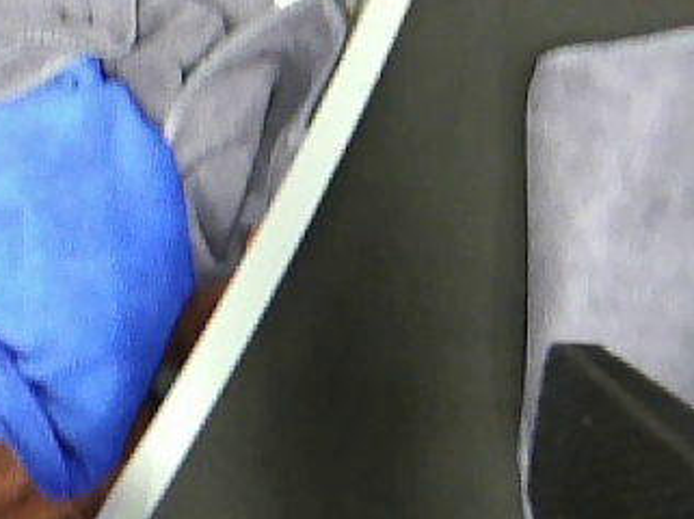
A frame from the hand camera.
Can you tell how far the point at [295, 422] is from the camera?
About 44.4 centimeters
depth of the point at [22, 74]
About 39.3 centimeters
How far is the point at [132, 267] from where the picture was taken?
About 37.3 centimeters
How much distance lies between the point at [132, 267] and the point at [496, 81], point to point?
About 19.7 centimeters
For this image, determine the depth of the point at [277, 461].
About 44.0 centimeters
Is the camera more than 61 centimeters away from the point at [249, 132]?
Nope
